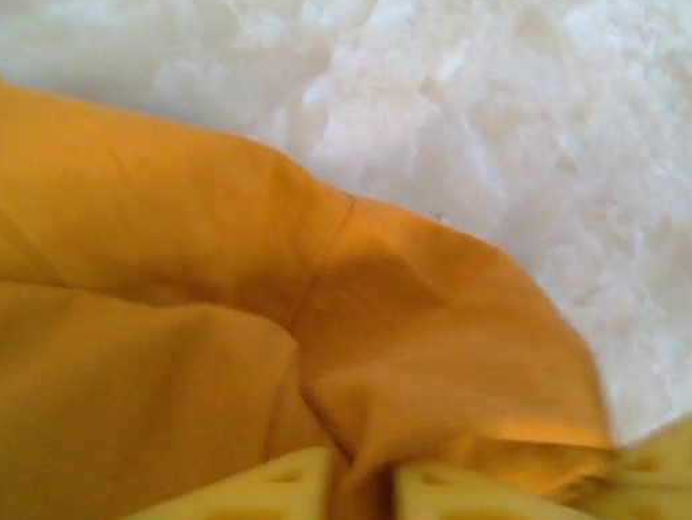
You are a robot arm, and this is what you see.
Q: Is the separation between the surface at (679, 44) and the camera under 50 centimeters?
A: yes
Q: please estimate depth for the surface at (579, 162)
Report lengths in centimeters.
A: 25.9 centimeters
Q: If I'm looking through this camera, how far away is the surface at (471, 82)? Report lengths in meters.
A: 0.241 meters
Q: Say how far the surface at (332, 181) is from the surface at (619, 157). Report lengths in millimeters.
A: 165 millimeters
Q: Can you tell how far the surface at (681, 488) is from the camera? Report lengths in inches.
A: 3.5 inches
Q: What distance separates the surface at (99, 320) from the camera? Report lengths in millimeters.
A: 131 millimeters
